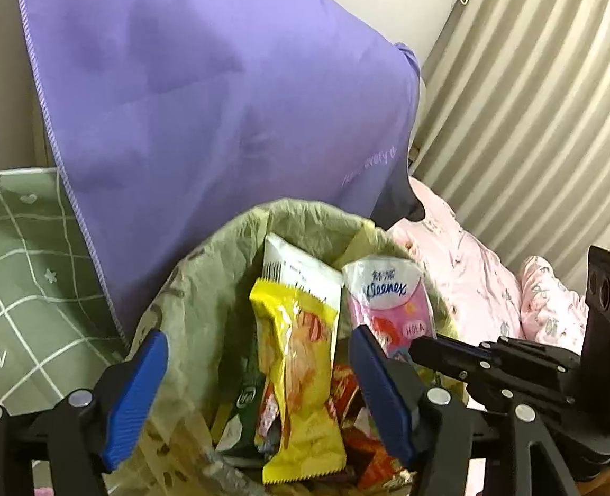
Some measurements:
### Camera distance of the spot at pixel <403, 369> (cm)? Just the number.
9.4

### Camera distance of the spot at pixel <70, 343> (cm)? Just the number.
18.0

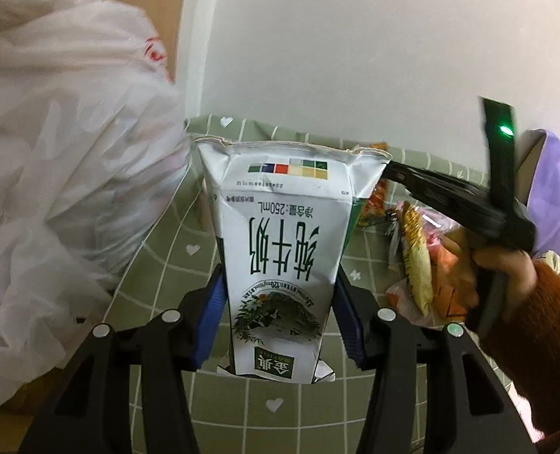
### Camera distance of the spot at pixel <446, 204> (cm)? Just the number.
14.5

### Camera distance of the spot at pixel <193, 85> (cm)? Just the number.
26.8

